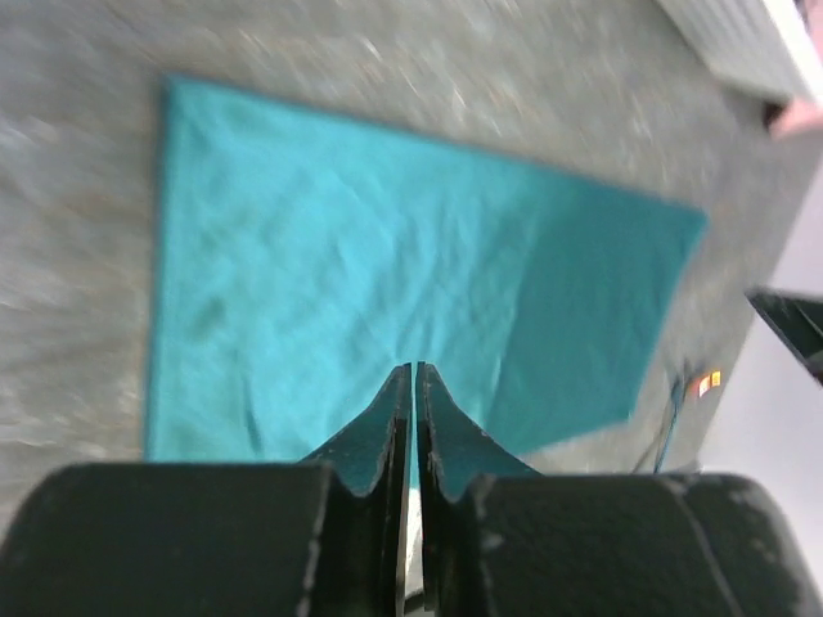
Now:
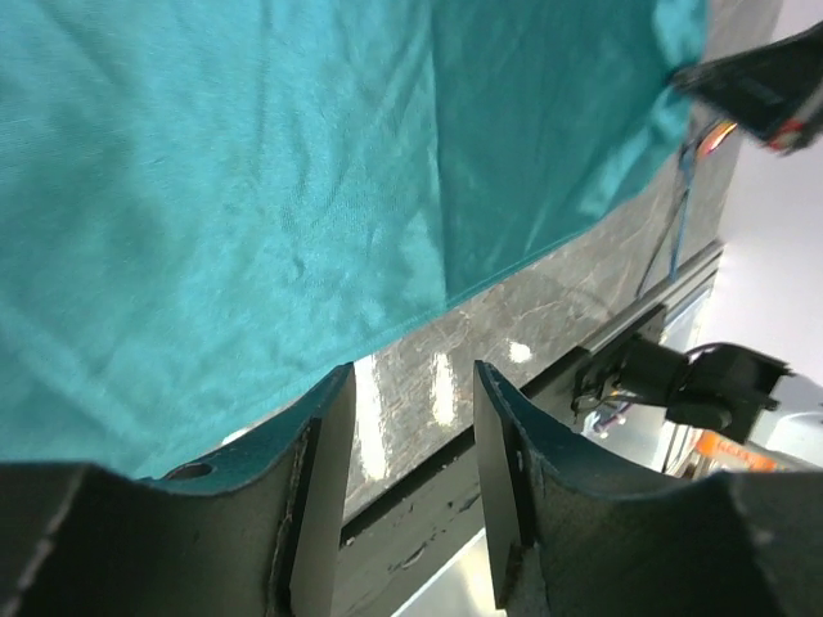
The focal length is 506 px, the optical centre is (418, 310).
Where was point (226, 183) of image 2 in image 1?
[381, 357]
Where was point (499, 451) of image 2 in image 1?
on the gripper
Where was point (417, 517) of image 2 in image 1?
out of view
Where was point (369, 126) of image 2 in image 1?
[468, 337]
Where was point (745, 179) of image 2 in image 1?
[725, 416]
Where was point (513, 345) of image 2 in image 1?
hidden
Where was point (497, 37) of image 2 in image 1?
[557, 295]
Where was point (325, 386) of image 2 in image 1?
on the gripper
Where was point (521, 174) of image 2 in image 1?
[551, 382]
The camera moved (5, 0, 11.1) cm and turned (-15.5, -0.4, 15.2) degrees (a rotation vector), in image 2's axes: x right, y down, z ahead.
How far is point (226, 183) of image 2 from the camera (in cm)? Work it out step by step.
Match in image 1: (381, 357)
Lens distortion: small
Without the rotation = (381, 357) rotated by (15.5, 0.4, -15.2) degrees = (380, 228)
Parallax in x = 380 - 226 = 154 px
Pixels from centre = 380 - 418 = -38 px
Depth = (focal length * move right - pixels from centre * move ahead) / parallax = (506 * 5 - (-38) * 11.1) / 154 = (2530 - (-421.8)) / 154 = 2951.8 / 154 = 19.2 cm
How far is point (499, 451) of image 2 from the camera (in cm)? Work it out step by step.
Match in image 1: it moves with the camera, so can't triangulate
Estimated depth ~ 9.7 cm
